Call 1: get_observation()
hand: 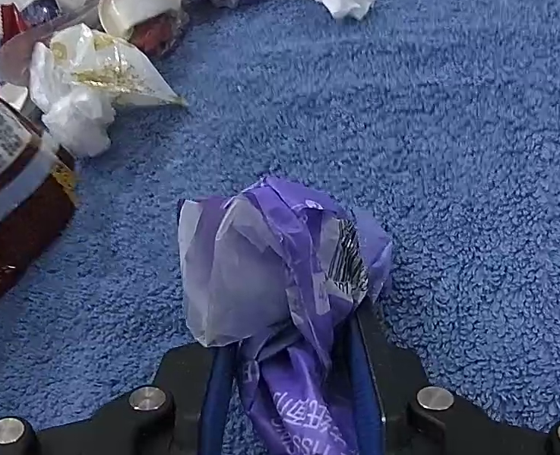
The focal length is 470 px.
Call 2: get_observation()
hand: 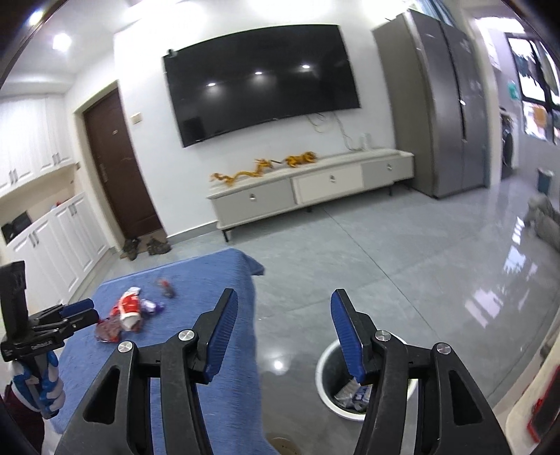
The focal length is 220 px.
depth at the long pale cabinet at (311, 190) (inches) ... 64.9
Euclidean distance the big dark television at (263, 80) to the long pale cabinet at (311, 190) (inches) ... 38.9
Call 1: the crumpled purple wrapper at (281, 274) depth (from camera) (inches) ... 3.8
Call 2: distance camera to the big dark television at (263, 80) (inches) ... 53.6
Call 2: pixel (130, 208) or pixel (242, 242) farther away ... pixel (130, 208)
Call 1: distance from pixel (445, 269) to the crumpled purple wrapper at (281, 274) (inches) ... 2.4
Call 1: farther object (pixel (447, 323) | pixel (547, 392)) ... pixel (447, 323)
